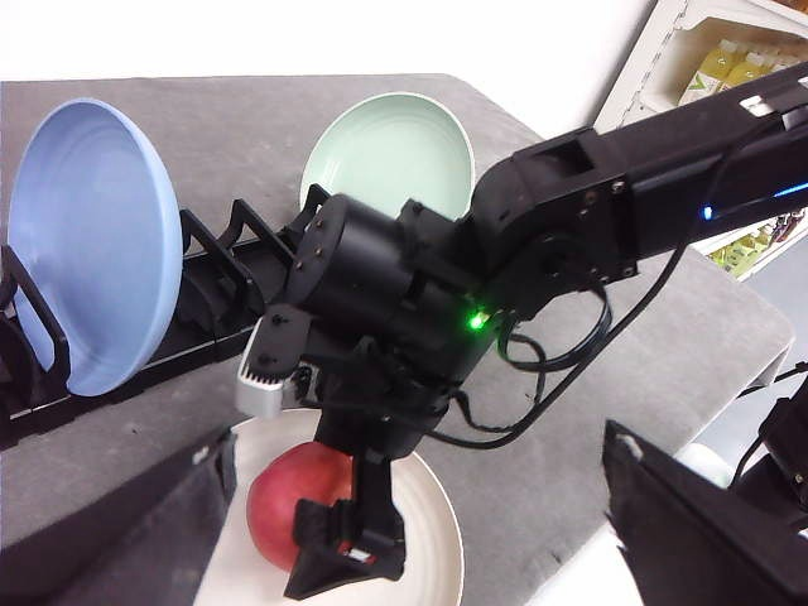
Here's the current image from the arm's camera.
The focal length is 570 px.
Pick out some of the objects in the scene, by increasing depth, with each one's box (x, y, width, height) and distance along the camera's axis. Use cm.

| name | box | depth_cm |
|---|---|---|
| red apple | [246, 442, 106, 129] | 34.1 |
| white plate | [194, 410, 269, 196] | 36.8 |
| black dish rack | [0, 186, 328, 263] | 42.3 |
| blue plate | [9, 98, 174, 298] | 42.6 |
| light green plate | [300, 92, 175, 128] | 61.7 |
| yellow bottle | [679, 39, 58, 67] | 147.4 |
| white shelf | [595, 0, 213, 133] | 147.6 |

